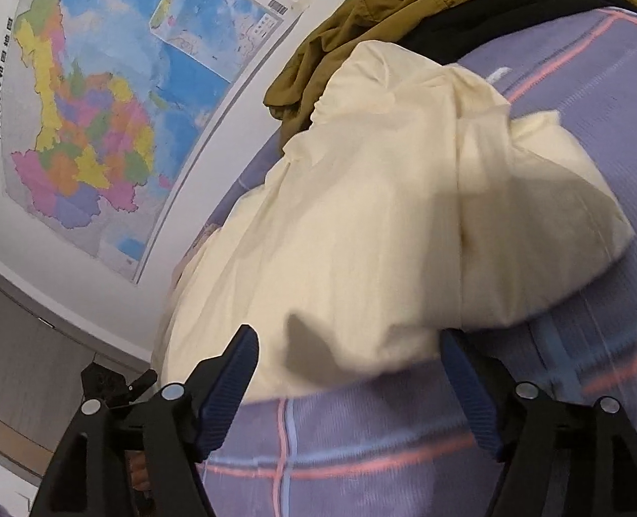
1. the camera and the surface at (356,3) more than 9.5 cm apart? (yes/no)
yes
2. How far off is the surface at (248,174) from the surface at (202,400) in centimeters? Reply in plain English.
The actual distance between the surface at (202,400) and the surface at (248,174) is close to 48.9 cm.
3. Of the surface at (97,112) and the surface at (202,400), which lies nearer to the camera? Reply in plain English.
Depth-wise, of the surface at (97,112) and the surface at (202,400), the nearer is the surface at (202,400).
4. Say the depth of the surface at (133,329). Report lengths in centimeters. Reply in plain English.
The estimated depth of the surface at (133,329) from the camera is 116.0 cm.
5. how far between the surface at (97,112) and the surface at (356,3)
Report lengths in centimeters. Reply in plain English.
Measured in 3D, the distance from the surface at (97,112) to the surface at (356,3) is 50.6 cm.
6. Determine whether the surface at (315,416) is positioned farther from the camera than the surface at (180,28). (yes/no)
no
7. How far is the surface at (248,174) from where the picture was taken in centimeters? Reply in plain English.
The distance from the camera to the surface at (248,174) is 51.9 cm.
